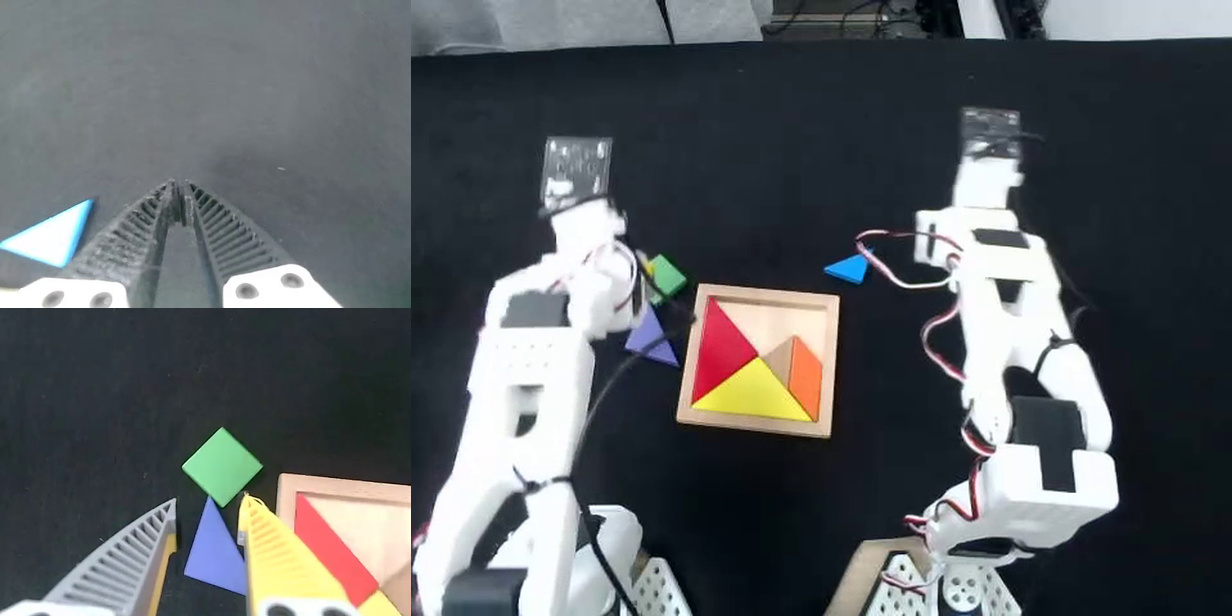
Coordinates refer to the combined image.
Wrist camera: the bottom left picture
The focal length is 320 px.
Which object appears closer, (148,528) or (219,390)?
(148,528)

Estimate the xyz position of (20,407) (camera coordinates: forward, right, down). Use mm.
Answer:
(201, -116, -34)

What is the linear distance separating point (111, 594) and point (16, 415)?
16.5 centimetres

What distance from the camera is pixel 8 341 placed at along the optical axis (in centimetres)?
20.8

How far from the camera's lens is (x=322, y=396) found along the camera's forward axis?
203 millimetres

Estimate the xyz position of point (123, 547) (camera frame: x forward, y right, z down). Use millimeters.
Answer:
(99, -25, 26)

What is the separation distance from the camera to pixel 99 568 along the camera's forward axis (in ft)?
0.29

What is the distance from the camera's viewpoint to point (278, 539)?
10.4cm

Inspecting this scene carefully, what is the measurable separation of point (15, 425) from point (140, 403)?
80 millimetres

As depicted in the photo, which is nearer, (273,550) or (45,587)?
(273,550)

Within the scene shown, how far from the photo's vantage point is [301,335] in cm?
20.8

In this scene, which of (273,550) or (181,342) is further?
(181,342)

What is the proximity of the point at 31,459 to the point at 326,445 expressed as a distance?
18.0 centimetres

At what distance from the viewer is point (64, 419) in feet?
0.66

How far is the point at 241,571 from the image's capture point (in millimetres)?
182

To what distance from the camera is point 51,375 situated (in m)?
0.20

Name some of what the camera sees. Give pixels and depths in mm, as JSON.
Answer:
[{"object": "purple triangle", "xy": [215, 554], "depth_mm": 183}]

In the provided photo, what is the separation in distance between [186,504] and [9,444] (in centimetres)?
11.6
